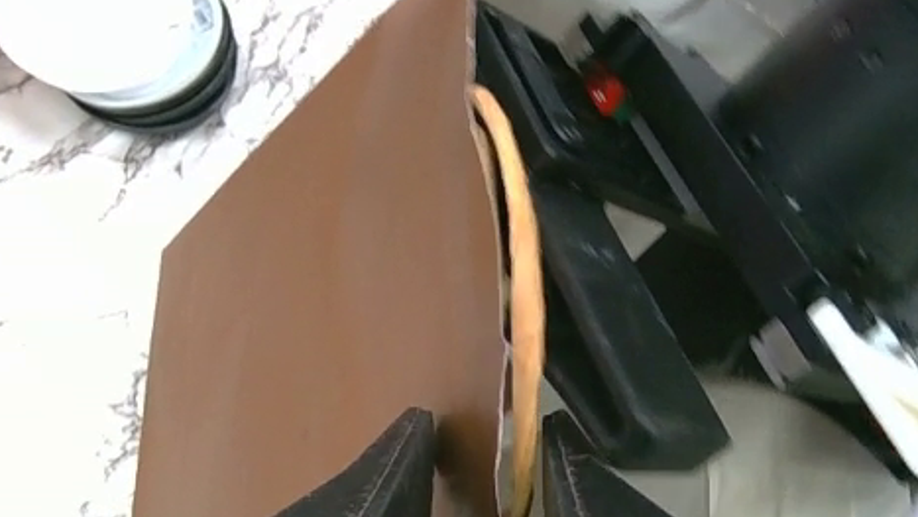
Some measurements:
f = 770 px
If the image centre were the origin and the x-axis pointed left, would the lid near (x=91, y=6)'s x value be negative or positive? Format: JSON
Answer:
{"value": "positive"}
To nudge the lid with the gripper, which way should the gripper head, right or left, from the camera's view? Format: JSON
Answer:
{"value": "left"}
